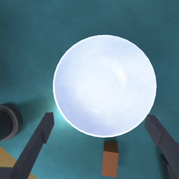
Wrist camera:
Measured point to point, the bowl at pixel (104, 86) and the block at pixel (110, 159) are 15.0cm apart.
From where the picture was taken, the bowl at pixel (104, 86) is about 26.2cm away.
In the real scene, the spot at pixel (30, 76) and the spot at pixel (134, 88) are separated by 23.8cm, point to point.
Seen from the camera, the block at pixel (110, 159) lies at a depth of 24.4cm.
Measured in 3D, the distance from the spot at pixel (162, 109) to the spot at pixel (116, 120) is 10.1cm.
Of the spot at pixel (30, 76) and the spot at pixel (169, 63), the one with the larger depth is the spot at pixel (30, 76).
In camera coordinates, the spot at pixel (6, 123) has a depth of 27.0cm.
